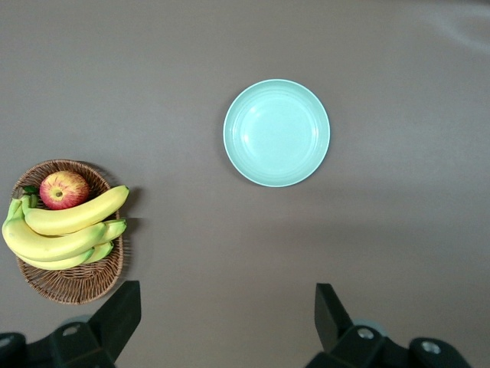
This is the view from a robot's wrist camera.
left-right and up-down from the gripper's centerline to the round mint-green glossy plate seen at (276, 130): right 0.066 m / up 0.134 m
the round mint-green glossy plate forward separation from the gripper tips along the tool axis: 0.419 m
